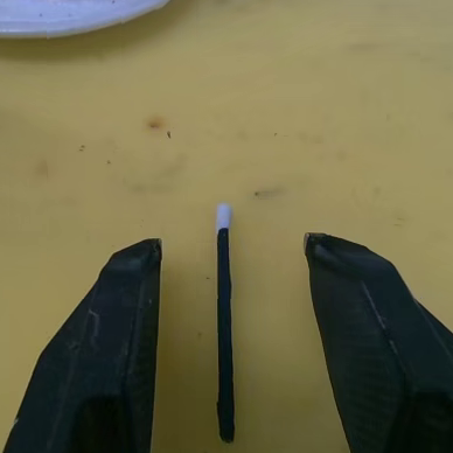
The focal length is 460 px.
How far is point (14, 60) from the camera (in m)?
0.157
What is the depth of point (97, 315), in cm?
7.1
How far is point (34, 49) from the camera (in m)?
0.161
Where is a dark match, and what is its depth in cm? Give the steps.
Location: (222, 322)
Edge pixels: (224, 203), (226, 441)
Apparent size = sqrt((226 - 224)^2 + (441 - 203)^2) = 238 px
True size ≈ 5.6 cm
Depth = focal length * true size / apparent size = 460 * 5.6 / 238 = 10.8 cm
